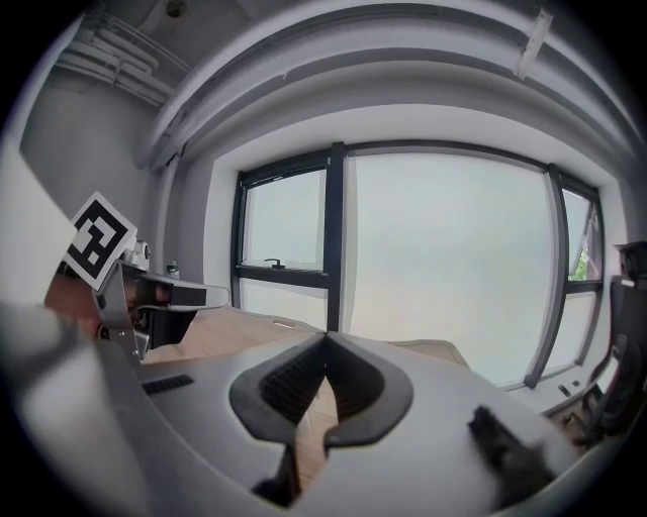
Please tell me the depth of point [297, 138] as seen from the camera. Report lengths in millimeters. 834 mm.
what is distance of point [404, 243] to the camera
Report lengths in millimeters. 838 mm.
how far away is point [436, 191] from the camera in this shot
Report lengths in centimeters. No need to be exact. 76 cm.
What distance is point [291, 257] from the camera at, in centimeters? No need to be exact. 110 cm.
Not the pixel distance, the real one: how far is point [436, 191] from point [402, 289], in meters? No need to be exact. 0.63 m.
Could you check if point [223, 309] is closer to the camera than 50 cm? No.
